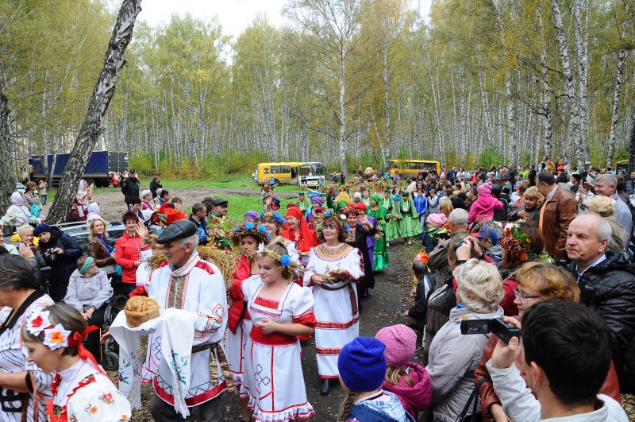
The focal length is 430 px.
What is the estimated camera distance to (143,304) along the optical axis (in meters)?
2.90

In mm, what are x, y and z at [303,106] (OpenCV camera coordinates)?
(-1358, -10244, 42312)

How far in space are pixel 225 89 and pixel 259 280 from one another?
1682 inches

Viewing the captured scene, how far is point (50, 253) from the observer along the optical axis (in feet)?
18.2

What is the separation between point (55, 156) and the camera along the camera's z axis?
29.0m

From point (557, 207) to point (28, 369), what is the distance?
5709mm

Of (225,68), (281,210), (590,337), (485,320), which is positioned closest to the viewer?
(590,337)

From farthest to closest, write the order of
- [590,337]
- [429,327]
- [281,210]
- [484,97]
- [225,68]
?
[225,68], [484,97], [281,210], [429,327], [590,337]

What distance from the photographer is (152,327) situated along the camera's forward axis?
283 centimetres

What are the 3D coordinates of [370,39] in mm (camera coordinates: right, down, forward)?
(3364, -10926, 27578)

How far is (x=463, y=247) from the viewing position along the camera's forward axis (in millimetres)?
3715

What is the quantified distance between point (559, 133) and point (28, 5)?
36.1 m

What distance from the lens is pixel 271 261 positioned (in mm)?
3650

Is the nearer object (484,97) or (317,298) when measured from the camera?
(317,298)

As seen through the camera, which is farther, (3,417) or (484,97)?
(484,97)

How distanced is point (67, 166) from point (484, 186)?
8073mm

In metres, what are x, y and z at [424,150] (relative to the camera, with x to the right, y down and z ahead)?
(11.61, -6.56, 47.06)

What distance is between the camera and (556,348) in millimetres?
1485

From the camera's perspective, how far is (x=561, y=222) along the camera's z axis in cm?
548

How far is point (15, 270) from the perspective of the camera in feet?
9.39

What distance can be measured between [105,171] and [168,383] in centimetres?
3271

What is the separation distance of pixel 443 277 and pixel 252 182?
113 ft

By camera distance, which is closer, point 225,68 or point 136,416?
point 136,416
